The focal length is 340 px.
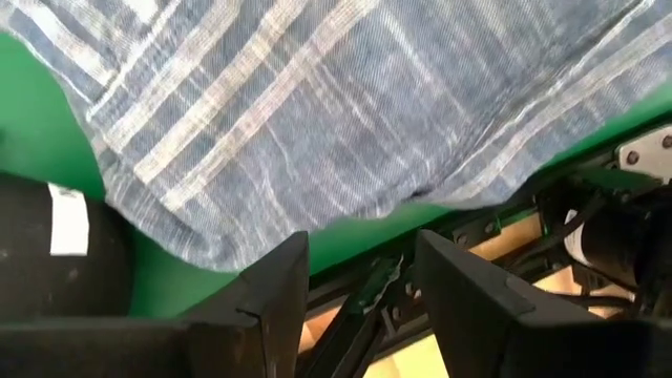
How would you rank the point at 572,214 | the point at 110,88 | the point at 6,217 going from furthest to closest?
the point at 572,214 > the point at 110,88 > the point at 6,217

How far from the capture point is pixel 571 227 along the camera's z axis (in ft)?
0.72

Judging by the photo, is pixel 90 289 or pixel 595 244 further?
pixel 595 244

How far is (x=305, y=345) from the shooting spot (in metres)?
0.23

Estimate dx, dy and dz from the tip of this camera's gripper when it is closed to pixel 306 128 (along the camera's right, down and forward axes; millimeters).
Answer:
(-26, -51, 68)

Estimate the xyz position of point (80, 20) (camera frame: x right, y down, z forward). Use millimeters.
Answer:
(-121, -81, 159)

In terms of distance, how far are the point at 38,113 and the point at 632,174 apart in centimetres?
32.4

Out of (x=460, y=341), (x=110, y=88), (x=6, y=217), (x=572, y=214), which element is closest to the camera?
(x=460, y=341)

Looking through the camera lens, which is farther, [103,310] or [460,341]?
[103,310]

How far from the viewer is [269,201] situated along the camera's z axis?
0.611ft

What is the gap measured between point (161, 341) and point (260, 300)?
2.8 centimetres

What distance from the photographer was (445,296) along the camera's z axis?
8.7 cm

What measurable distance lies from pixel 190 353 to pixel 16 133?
0.700 feet

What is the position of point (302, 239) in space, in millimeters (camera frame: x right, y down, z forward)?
(-9, 14, 94)

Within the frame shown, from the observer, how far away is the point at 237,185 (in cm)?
18.3

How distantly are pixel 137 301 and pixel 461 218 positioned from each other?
0.704 ft

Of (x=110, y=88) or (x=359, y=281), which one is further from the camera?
(x=359, y=281)

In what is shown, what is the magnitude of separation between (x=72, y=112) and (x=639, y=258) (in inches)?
12.39

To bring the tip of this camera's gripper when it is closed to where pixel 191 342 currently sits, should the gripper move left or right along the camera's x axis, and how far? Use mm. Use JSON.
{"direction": "left", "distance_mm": 25}

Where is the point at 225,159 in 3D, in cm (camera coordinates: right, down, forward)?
(-5.8, -1.6, 17.9)

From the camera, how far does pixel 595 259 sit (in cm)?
21.4

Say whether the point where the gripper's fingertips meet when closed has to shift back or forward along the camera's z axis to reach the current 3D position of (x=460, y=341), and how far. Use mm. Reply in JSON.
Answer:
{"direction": "back", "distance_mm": 30}

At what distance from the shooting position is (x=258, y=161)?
0.594 ft

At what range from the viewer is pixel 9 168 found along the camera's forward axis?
179 millimetres

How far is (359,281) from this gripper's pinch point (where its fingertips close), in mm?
117

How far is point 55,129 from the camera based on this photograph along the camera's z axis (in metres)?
0.18

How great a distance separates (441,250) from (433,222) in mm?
148
